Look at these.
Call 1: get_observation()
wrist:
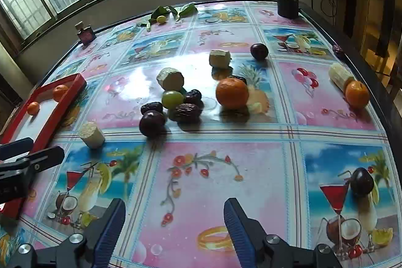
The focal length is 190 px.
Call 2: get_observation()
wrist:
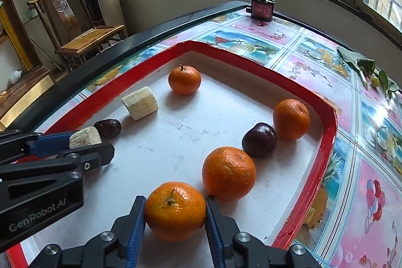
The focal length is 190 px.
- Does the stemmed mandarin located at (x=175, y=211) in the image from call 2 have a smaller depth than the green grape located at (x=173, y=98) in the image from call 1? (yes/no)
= Yes.
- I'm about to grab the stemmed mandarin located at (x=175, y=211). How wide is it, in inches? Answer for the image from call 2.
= 1.4
